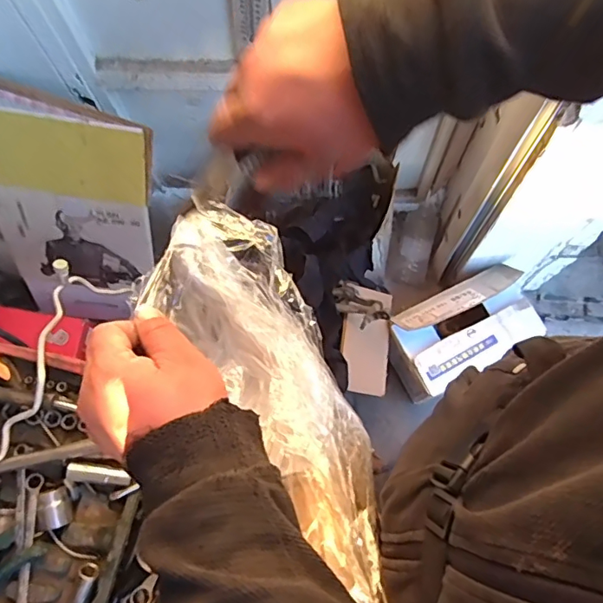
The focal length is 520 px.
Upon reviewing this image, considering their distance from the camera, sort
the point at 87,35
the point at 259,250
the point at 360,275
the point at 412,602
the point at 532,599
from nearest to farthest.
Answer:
1. the point at 532,599
2. the point at 412,602
3. the point at 259,250
4. the point at 87,35
5. the point at 360,275

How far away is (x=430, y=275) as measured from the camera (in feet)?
5.216

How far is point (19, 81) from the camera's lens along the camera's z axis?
1.138m

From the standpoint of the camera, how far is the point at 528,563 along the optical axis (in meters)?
0.237

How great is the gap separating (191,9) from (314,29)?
0.828 metres

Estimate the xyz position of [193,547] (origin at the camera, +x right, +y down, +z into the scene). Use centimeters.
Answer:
(-6.3, 14.4, 30.1)

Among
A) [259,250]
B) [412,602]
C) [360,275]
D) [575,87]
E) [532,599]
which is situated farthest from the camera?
[360,275]

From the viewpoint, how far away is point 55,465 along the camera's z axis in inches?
26.45

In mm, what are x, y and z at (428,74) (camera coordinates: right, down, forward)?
(71, -126, 288)

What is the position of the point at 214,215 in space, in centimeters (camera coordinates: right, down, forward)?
(-7.7, -7.7, 46.6)

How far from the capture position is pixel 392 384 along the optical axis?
1.405 metres

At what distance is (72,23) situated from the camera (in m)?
1.008

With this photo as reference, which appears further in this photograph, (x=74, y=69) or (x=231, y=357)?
(x=74, y=69)

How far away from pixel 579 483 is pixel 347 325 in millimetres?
1060

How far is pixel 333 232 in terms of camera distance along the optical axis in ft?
4.328

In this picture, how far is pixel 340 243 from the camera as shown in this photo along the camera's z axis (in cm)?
130.4

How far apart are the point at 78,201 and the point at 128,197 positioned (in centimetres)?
11.2

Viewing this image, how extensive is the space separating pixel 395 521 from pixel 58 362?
19.14 inches

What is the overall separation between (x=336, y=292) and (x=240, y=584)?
98.1cm

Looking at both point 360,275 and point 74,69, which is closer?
point 74,69

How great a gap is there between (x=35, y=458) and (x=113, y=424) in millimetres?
392

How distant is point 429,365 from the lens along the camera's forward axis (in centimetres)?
126.6

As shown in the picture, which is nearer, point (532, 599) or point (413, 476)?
point (532, 599)
